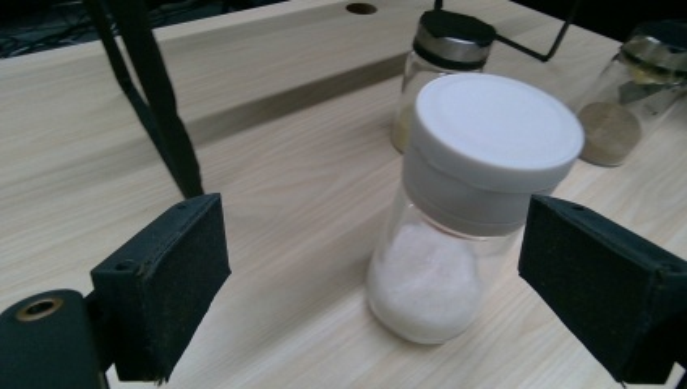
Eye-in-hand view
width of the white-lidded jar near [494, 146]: 5.2 cm
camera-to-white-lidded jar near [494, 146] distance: 11.1 cm
